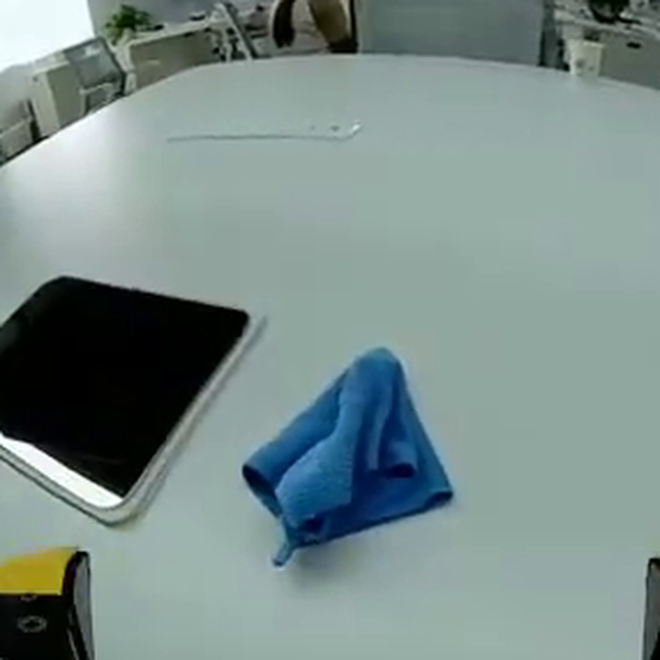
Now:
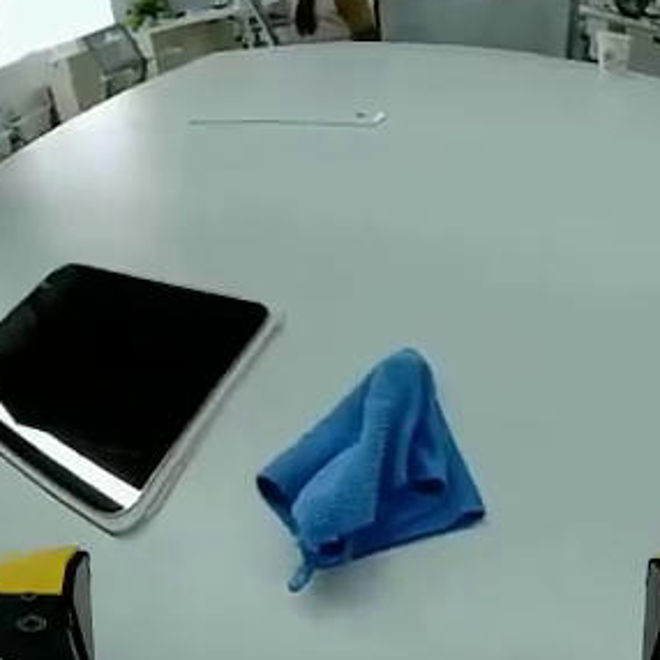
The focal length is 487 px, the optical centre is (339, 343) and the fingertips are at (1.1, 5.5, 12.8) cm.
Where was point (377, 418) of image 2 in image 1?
[351, 411]
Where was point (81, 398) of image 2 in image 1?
[73, 402]
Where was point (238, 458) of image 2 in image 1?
[225, 450]
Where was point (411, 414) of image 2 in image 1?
[383, 407]
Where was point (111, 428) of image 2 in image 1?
[99, 431]
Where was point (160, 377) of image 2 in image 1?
[148, 380]
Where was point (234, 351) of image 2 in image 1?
[218, 355]
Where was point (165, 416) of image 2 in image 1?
[153, 417]
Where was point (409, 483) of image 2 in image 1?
[381, 468]
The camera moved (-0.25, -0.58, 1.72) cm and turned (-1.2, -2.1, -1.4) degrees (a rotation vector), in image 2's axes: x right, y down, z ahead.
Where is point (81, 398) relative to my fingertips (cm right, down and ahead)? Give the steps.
Same point in image 1: (73, 402)
Lens distortion: too large to triangulate
Estimated depth: about 25.2 cm
Right of the camera: about -14.9 cm
Down from the camera: about 3.1 cm
Offset = (right, down, depth) - fingertips = (-14.9, 3.1, 25.2) - (1.1, 5.5, 12.8) = (-16.0, -2.4, 12.4) cm
Is that point where the fingertips would close? no
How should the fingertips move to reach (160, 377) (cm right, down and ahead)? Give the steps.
Same point in image 1: (148, 380)
Lens distortion: small
Corrected for the turn = (148, 380) rotated by (1.2, 2.1, 1.4) degrees = (168, 365)
Shift in y = 365 - 377 = -12 px
Pixels from centre = 365 - 343 = 22 px
Depth = (focal length * move down - pixels from centre * move ahead) / shift = (487 * (-0.58) - 22 * 1.72) / (-12) = (-282.46 - 37.84) / (-12) = -320.3 / (-12) = 26.7 cm
Right of the camera: about -10.4 cm
Down from the camera: about 1.9 cm
Offset = (right, down, depth) - fingertips = (-10.4, 1.9, 26.7) - (1.1, 5.5, 12.8) = (-11.5, -3.6, 13.9) cm
Is that point where the fingertips would close? no
